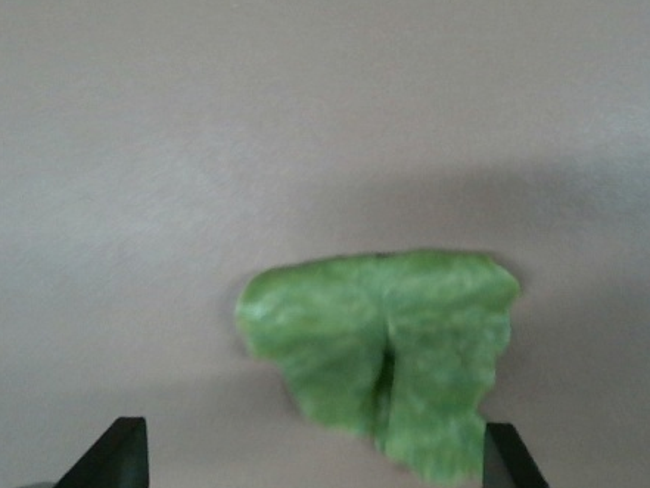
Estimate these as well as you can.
Q1. Estimate the distance from the camera to the lettuce near (385, 353).
A: 25.2 centimeters
B: 11.7 centimeters
A1. A

Q2. Estimate the camera's range to the point at (556, 131).
A: 24.8 centimeters
B: 43.5 centimeters
A2. A

Q3. How far away from the viewer does the point at (463, 235) sit?
A: 14.1 centimeters
B: 25.5 centimeters
C: 7.8 centimeters
A3. B

Q4. Along the viewing direction, how far away is the point at (65, 157)?
A: 25.9 centimeters
B: 13.3 centimeters
A4. A

